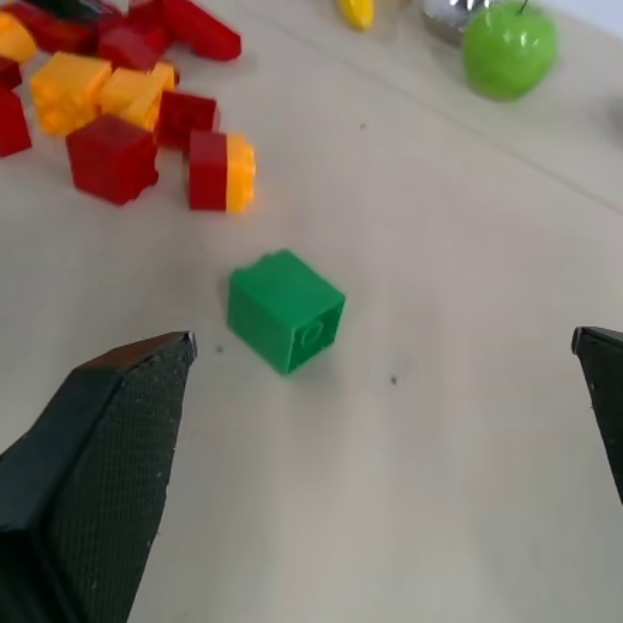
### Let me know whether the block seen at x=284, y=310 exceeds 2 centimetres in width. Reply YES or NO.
YES

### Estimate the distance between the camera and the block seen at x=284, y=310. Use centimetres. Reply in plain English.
The estimated depth of the block seen at x=284, y=310 from the camera is 22.4 centimetres.

